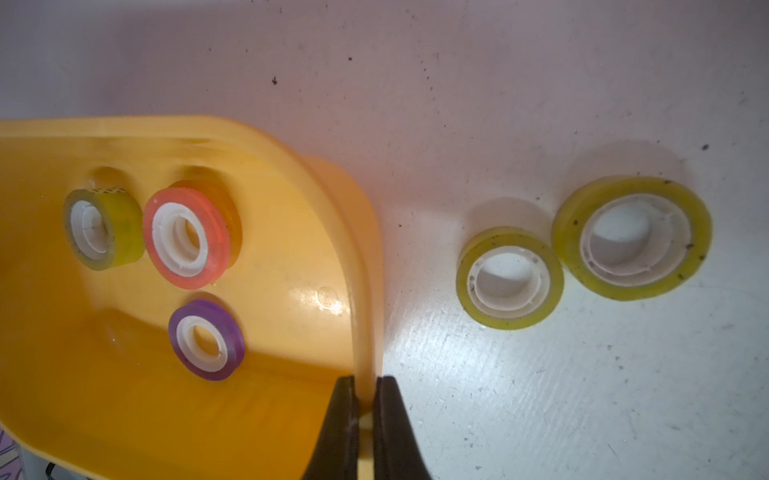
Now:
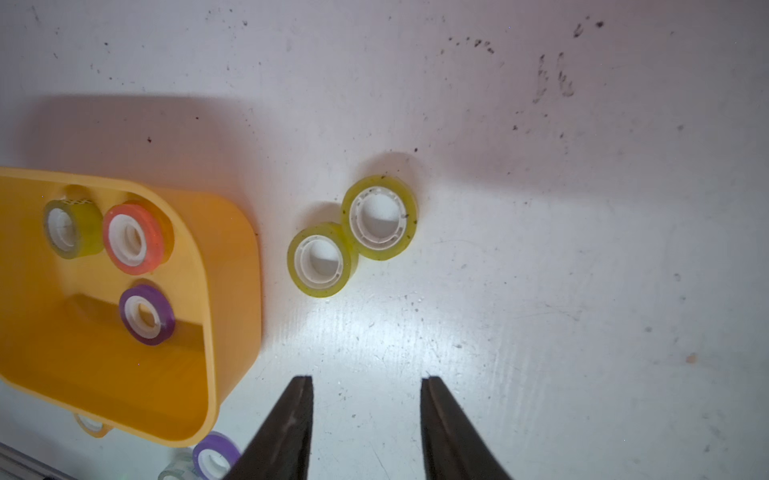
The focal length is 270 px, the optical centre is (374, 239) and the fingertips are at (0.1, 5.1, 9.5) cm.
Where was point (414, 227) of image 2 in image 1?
[696, 265]
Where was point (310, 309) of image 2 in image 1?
[453, 331]
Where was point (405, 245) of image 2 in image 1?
[670, 287]
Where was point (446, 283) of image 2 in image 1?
[687, 343]
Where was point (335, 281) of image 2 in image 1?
[524, 311]
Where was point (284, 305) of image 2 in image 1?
[417, 319]
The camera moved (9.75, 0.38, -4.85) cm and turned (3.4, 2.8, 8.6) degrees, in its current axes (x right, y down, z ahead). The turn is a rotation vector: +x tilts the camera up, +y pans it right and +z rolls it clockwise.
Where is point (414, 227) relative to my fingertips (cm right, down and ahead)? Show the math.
In image 1: (696, 265)
Lens distortion: small
Corrected for the turn = (696, 265) rotated by (-3.4, -2.8, -8.6) degrees = (668, 234)
Disparity in x = 668 − 414 = 254 px
Pixels from centre = 668 − 374 = 294 px
Depth = (focal length × move right − pixels from centre × move ahead) ÷ disparity = (270 × 9.75 − 294 × (-4.85)) ÷ 254 = (2632.5 − (-1425.9)) ÷ 254 = 4058.4 ÷ 254 = 16.0 cm
Right of the camera = (x − centre x) × depth ÷ focal length = (414 − 374) × 16.0 ÷ 270 = 2.4 cm
Down from the camera = (y − centre y) × depth ÷ focal length = (227 − 239) × 16.0 ÷ 270 = -0.7 cm
From the fingertips = (right, down, depth) − fingertips = (2.4, -0.7, 16.0) − (0.1, 5.1, 9.5) = (2.3, -5.8, 6.5) cm
Would the fingertips close on that exact spot? no
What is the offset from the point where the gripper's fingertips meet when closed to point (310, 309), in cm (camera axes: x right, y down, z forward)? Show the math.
In image 1: (453, 331)
Lens distortion: small
Corrected for the turn = (453, 331) rotated by (-3.4, -2.8, -8.6) degrees = (454, 336)
Disparity in x = 454 − 310 = 144 px
Pixels from centre = 454 − 374 = 80 px
Depth = (focal length × move right − pixels from centre × move ahead) ÷ disparity = (270 × 9.75 − 80 × (-4.85)) ÷ 144 = (2632.5 − (-388)) ÷ 144 = 3020.5 ÷ 144 = 21.0 cm
Right of the camera ≈ -5.0 cm
Down from the camera ≈ 5.0 cm
From the fingertips = (right, down, depth) − fingertips = (-5.0, 5.0, 21.0) − (0.1, 5.1, 9.5) = (-5.1, -0.1, 11.5) cm
Would the fingertips close on that exact spot? no
